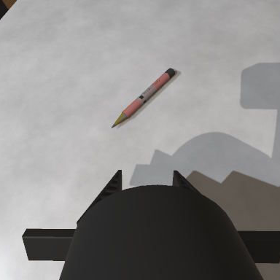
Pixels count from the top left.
the spot at pixel (x=149, y=156) compared to the spot at pixel (x=119, y=92), nearer: the spot at pixel (x=149, y=156)
Euclidean the pen at (x=145, y=96)–the spot at pixel (x=119, y=92): 0.04m
depth to the pen at (x=145, y=96): 0.26m
